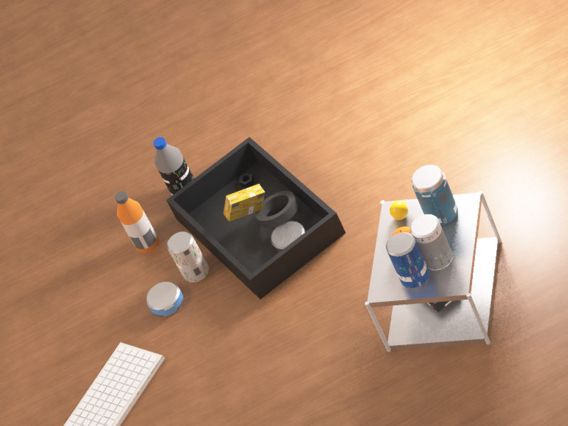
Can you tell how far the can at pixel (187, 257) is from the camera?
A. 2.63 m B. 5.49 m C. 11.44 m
B
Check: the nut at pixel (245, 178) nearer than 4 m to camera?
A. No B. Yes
A
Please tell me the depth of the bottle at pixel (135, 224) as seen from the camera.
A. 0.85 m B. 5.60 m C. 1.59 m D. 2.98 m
B
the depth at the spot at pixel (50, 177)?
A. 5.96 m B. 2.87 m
A
